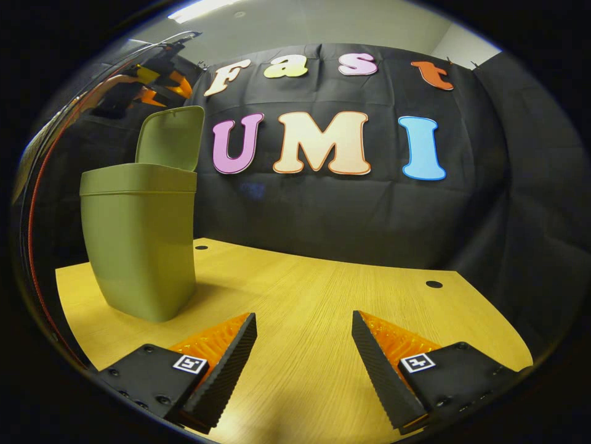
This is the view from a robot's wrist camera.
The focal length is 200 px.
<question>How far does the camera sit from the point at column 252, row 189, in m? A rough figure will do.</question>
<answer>Along the camera's viewing axis, the point at column 252, row 189 is 0.81 metres out.</answer>
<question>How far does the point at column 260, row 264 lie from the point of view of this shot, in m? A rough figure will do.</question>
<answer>In this image, the depth of the point at column 260, row 264 is roughly 0.65 metres.</answer>
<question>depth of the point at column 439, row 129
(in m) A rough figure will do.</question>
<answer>The depth at the point at column 439, row 129 is 0.51 metres.</answer>
